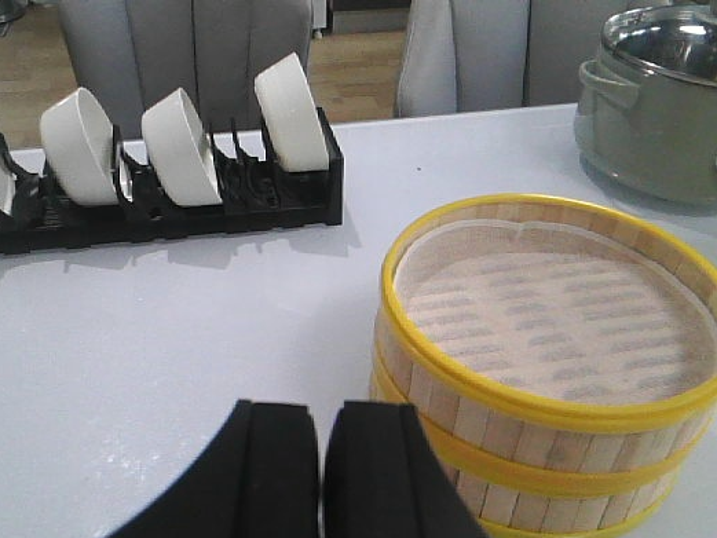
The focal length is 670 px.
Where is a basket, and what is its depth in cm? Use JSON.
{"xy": [562, 343], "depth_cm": 43.9}
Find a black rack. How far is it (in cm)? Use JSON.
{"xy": [264, 198], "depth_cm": 70.8}
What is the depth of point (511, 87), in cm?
108.1
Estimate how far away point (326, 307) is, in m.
0.609
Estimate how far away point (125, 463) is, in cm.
47.5
